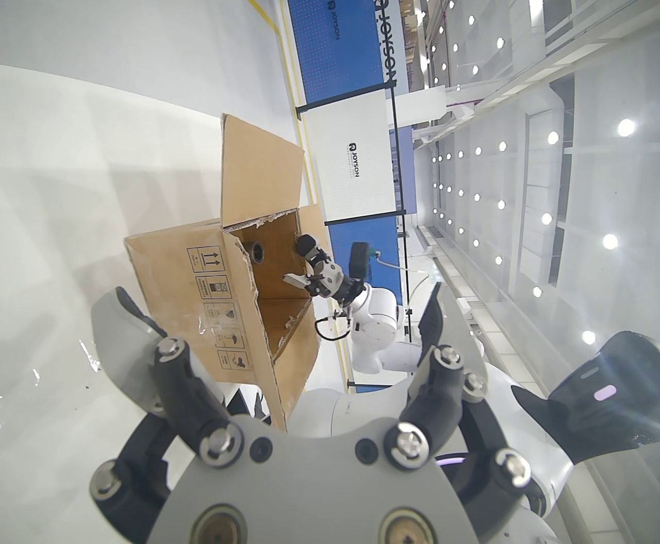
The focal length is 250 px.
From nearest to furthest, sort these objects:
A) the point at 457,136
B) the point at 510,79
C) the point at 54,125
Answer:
1. the point at 54,125
2. the point at 510,79
3. the point at 457,136

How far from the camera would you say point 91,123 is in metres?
0.292

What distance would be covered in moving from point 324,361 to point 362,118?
10.040 ft

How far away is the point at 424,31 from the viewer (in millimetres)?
5390

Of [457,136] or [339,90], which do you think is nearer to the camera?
[339,90]

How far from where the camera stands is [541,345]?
15.148ft

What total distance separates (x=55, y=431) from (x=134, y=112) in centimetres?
43.1

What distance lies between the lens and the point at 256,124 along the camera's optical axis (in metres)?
1.998

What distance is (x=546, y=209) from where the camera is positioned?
4.477 meters

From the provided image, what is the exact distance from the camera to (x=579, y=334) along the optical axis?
399.1 cm

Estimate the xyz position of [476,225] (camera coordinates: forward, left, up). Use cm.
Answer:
(650.2, -432.8, 138.2)

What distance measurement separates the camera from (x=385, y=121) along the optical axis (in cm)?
271.3

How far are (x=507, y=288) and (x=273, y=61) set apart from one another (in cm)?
642.1

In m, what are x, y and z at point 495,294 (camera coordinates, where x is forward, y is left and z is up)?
(6.000, -4.485, -0.453)

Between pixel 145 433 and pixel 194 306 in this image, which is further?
pixel 194 306

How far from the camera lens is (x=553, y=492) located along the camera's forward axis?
0.355 metres

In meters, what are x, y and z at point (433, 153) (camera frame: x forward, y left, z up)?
(6.953, -3.415, 3.555)

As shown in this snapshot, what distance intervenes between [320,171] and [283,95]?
0.912 metres

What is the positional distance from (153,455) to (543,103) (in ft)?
22.099

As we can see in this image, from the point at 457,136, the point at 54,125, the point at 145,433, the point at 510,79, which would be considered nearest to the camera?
the point at 145,433

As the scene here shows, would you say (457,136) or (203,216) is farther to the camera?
(457,136)

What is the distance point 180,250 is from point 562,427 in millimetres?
720

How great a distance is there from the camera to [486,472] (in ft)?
0.205
